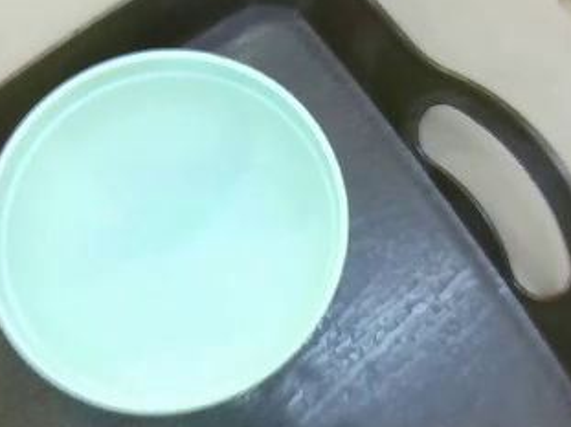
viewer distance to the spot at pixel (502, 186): 10.1 inches
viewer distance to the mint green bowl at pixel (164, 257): 8.3 inches
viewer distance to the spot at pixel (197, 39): 10.6 inches
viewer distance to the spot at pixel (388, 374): 9.4 inches
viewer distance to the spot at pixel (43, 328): 7.5 inches
